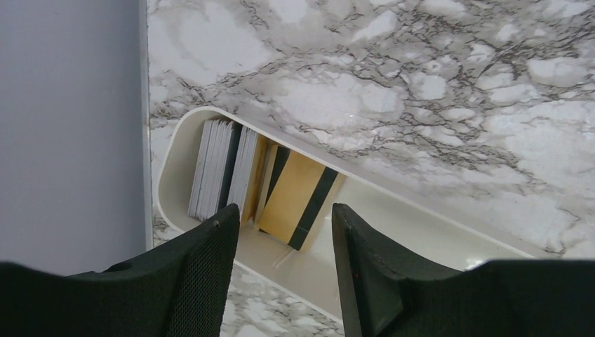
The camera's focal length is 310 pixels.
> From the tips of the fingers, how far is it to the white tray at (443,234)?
17.7 centimeters.
